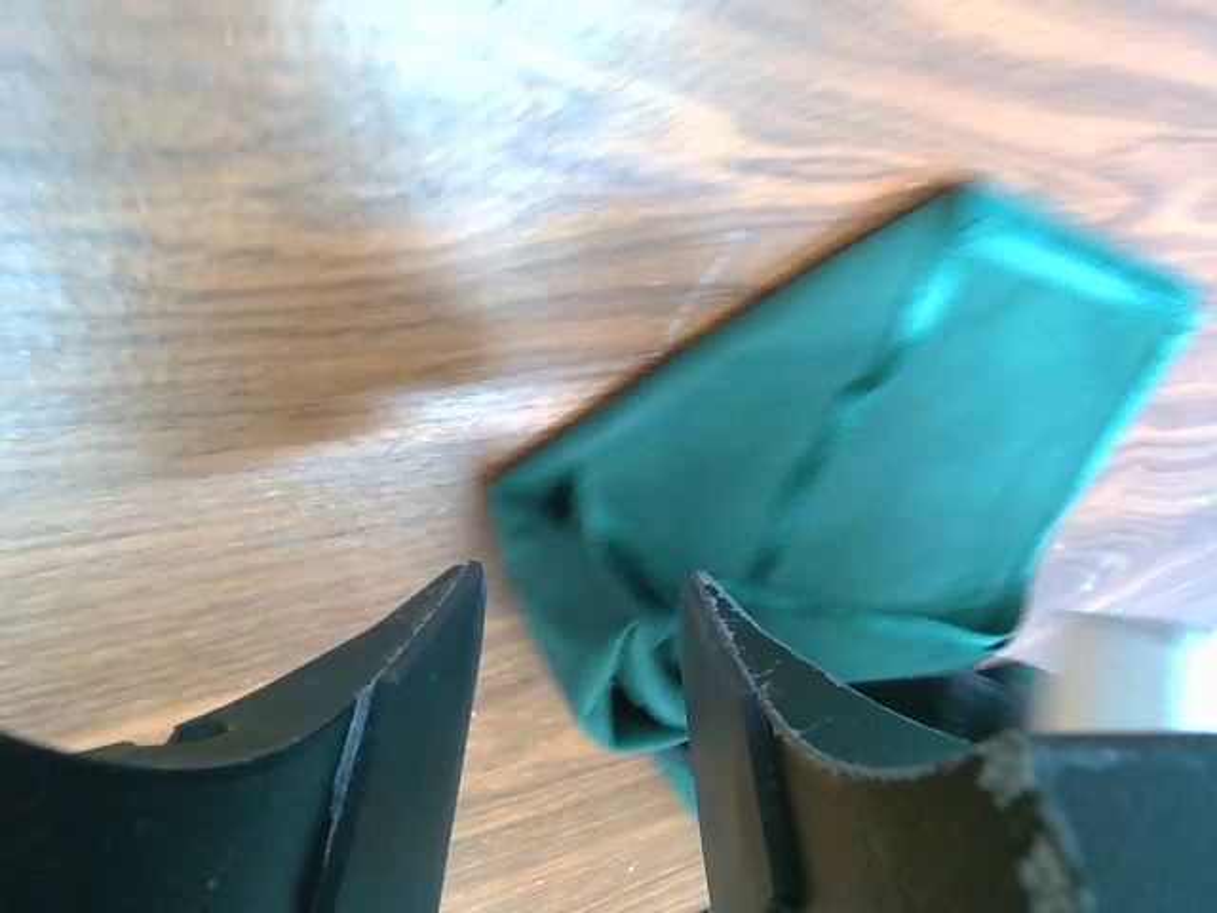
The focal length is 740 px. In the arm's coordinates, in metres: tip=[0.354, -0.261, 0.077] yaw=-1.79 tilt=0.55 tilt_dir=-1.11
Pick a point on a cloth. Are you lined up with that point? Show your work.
Cloth: pixel (868, 455)
Going straight down, the gripper lands at: (488, 455)
Error right in the image ~ 0.133 m
Error up in the image ~ -0.029 m
Image right, in the arm's axes = (cos(yaw), sin(yaw)) = (cos(-1.79), sin(-1.79)) = (-0.217, -0.976)
Image up, in the arm's axes = (-sin(yaw), cos(yaw)) = (0.976, -0.217)
Move = error right * image right + error up * image up = 0.133 * (-0.217, -0.976) + (-0.029) * (0.976, -0.217) = (-0.057, -0.124) m
New position = tip + move = (0.354, -0.261) + (-0.057, -0.124) = (0.297, -0.385) m
Distance to move = sqrt((-0.057)**2 + (-0.124)**2) = 0.136 m
Lined up (within 0.02 m)? 0.136 >= 0.02, so no
